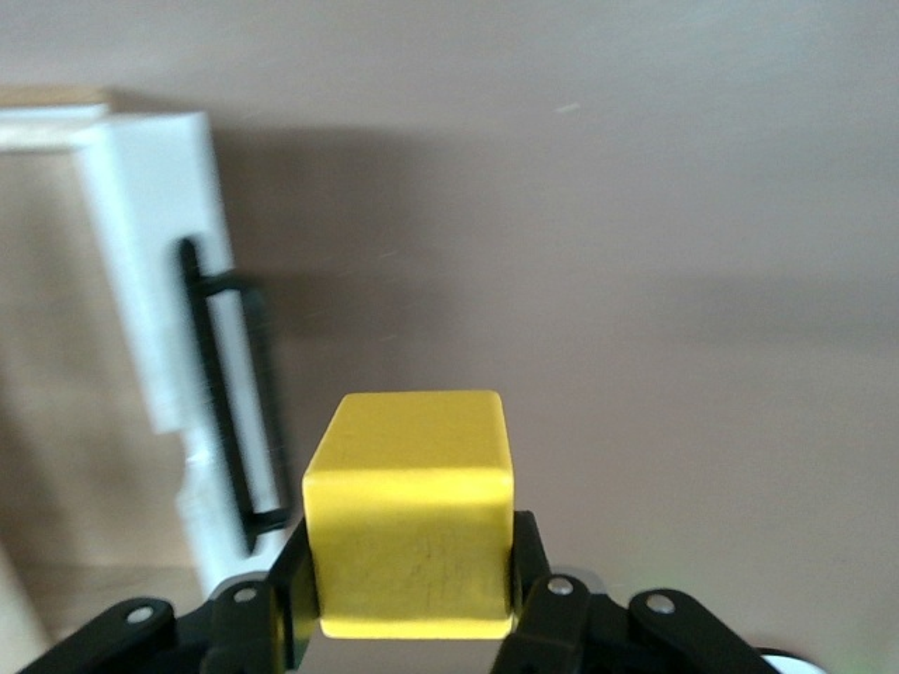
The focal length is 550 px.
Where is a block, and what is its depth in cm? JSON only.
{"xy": [408, 480], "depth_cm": 12.1}
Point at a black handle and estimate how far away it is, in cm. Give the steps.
Position in the image: (201, 287)
Endpoints: (210, 398), (273, 384)
Size in pixels = sqrt((273 - 210)**2 + (398 - 384)**2) = 65 px
True size ~ 3.3 cm
Depth = focal length * true size / size in pixels = 550 * 3.3 / 65 = 27.9 cm
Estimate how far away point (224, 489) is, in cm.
31.7
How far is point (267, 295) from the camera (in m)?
0.44
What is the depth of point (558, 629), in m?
0.10
